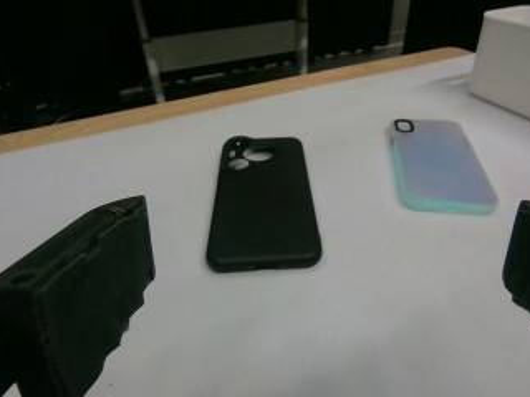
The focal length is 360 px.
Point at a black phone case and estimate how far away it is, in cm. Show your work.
Position in the image: (264, 232)
Edges: (214, 205), (312, 205)
Size in pixels = 312 - 214 = 98 px
Actual size ~ 7.5 cm
Depth = focal length * actual size / size in pixels = 360 * 7.5 / 98 = 27.6 cm
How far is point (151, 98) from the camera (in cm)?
179.6
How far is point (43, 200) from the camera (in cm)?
29.7
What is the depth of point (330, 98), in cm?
46.1
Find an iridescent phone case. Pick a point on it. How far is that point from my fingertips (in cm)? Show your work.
Where the fingertips would meet: at (325, 222), depth ~ 11.4 cm
Iridescent phone case: at (444, 186), depth ~ 30.1 cm
Ahead = object depth - fingertip depth = 30.1 - 11.4 = 18.7 cm
Right of the fingertips ~ 11.6 cm
Down from the fingertips ~ -1.8 cm
Straight-line distance = sqrt(ahead**2 + right**2 + down**2) = sqrt(18.7**2 + 11.6**2 + (-1.8)**2) = 22.1 cm
